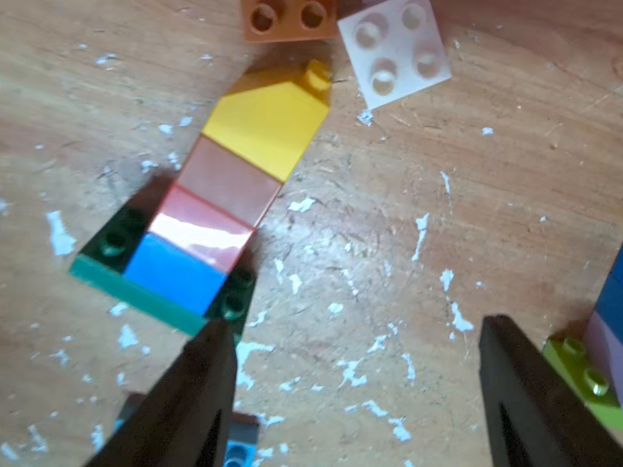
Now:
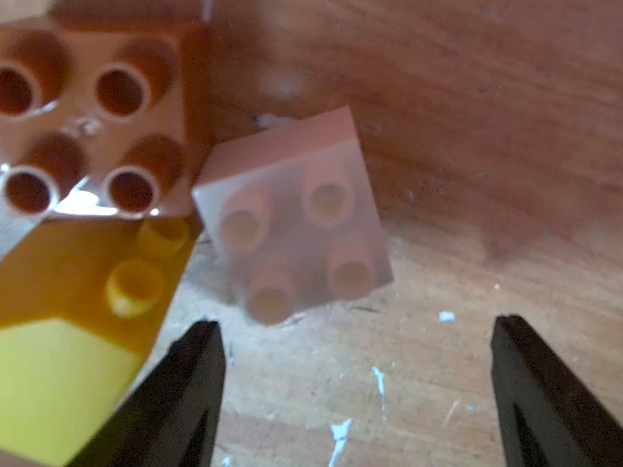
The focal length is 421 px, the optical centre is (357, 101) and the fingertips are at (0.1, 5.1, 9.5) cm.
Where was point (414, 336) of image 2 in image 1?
[467, 146]
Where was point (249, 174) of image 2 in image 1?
[367, 10]
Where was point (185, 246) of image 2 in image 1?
[336, 59]
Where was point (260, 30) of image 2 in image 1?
out of view
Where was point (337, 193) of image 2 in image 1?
[417, 14]
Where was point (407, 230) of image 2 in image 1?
[456, 68]
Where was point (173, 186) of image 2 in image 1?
[329, 17]
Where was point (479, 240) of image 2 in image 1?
[503, 73]
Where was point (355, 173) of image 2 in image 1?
[425, 5]
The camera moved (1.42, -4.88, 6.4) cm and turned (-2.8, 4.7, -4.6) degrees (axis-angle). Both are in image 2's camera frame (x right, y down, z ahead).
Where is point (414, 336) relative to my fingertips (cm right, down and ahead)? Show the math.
In image 1: (467, 146)
Lens distortion: small
Without the rotation = (467, 146) rotated by (2.8, -4.7, 4.6) degrees = (427, 132)
Shift in y = 132 - 336 = -204 px
Pixels from centre = 132 - 101 = 31 px
Depth = (focal length × move down - pixels from centre × move ahead) / shift = (421 × (-4.88) - 31 × 6.4) / (-204) = (-2054.48 - 198.4) / (-204) = -2252.88 / (-204) = 11.0 cm
Right of the camera ≈ 1.5 cm
Down from the camera ≈ 5.7 cm
From the fingertips = (right, down, depth) - fingertips = (1.5, 5.7, 11.0) - (0.1, 5.1, 9.5) = (1.4, 0.6, 1.5) cm
Is that point where the fingertips would close? maybe
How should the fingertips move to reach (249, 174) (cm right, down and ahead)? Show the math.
In image 1: (367, 10)
Lens distortion: small, but non-square pixels can throw off triangulation
Estimated depth ≈ 7.8 cm
Right of the camera = (x - centre x) × depth / focal length = (249 - 357) × 7.8 / 421 = -2.0 cm
Down from the camera = (y - centre y) × depth / focal length = (174 - 101) × 7.8 / 421 = 1.4 cm
From the fingertips = (right, down, depth) - fingertips = (-2.0, 1.4, 7.8) - (0.1, 5.1, 9.5) = (-2.1, -3.7, -1.7) cm
Is that point where the fingertips would close? no
